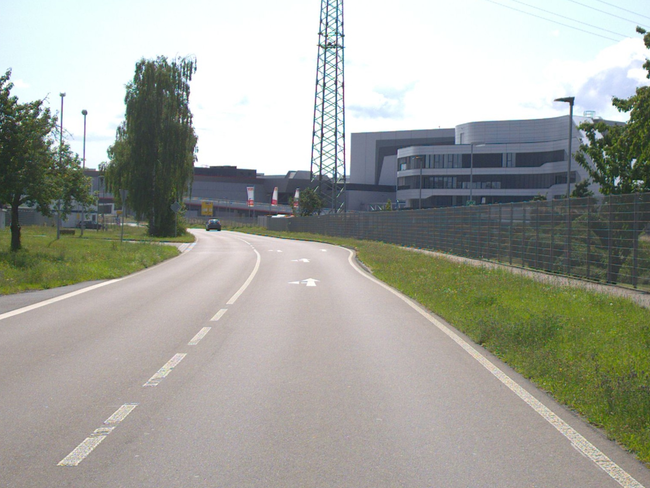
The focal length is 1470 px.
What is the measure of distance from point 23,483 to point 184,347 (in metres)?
9.29

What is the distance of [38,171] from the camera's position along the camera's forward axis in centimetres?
4506

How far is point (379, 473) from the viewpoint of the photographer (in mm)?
8905

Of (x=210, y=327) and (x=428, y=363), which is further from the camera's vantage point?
(x=210, y=327)

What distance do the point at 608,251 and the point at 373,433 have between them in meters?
26.6

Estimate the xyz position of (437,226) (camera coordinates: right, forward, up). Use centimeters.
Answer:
(586, 7621, 88)

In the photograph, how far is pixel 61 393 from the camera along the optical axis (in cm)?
1317

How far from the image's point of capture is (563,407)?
12083mm

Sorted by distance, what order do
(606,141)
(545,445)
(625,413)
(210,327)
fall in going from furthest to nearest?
(606,141)
(210,327)
(625,413)
(545,445)

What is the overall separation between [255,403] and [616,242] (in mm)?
24441

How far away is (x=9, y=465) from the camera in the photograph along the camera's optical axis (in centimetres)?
925

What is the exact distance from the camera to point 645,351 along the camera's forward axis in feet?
51.9

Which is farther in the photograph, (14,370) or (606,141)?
(606,141)

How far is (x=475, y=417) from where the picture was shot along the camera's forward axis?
11.5 meters

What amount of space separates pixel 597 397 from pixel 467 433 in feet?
6.29

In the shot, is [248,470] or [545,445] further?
[545,445]

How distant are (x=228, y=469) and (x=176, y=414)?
2541 mm

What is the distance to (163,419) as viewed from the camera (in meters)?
11.5

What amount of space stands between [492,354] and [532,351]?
824mm

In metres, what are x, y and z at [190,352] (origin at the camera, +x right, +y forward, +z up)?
(-1.56, 17.11, -1.25)

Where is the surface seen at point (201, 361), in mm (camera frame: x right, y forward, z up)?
(-1335, 15989, -1265)

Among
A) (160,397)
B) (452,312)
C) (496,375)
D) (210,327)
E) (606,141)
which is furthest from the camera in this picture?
(606,141)

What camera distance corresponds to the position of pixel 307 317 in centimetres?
2308
